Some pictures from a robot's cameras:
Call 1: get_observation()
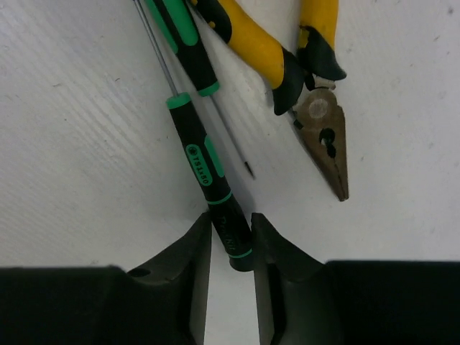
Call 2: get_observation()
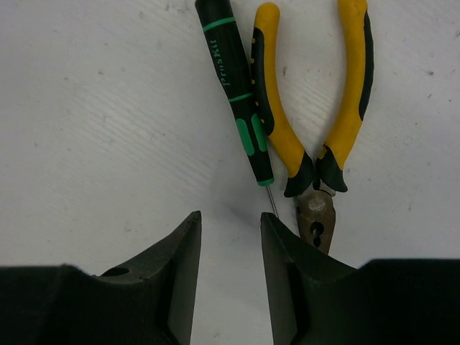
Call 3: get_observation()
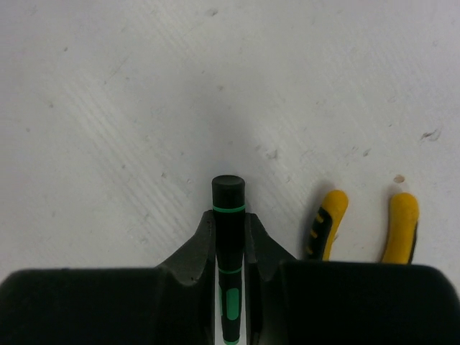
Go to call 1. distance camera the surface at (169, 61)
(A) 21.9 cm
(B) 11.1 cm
B
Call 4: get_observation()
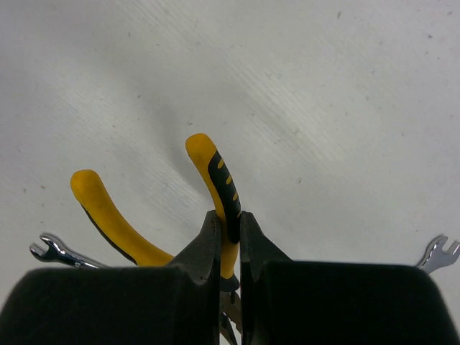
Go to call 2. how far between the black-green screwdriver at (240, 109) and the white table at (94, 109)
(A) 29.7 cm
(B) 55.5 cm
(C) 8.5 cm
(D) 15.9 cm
C
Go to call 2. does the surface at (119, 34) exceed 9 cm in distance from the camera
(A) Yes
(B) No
A
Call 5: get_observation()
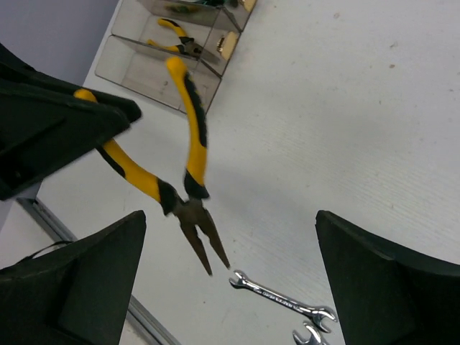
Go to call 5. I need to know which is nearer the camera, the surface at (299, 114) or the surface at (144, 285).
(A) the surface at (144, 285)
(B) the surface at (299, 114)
B
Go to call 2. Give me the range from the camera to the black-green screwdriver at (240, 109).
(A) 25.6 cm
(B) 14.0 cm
B
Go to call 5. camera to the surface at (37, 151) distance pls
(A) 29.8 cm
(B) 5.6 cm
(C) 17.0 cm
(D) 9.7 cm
C
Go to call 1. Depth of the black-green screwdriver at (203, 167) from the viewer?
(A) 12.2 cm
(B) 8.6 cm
A
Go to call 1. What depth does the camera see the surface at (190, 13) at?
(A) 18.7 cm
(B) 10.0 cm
B
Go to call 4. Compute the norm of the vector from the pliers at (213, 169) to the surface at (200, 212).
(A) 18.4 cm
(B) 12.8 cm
B
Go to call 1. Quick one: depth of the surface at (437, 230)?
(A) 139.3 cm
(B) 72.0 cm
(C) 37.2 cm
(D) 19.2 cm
D
